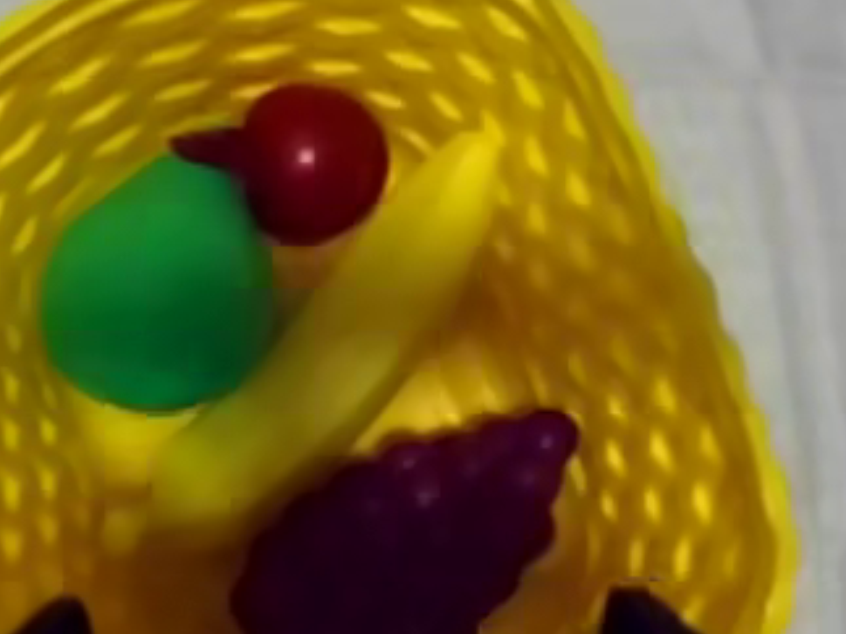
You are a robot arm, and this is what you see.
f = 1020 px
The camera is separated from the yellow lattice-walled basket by 9.5 in.
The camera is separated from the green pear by 10.1 in.
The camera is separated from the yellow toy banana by 11.1 in.
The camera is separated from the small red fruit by 11.0 in.
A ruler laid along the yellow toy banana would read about 5.3 in.
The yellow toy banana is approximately 1.4 in in width.
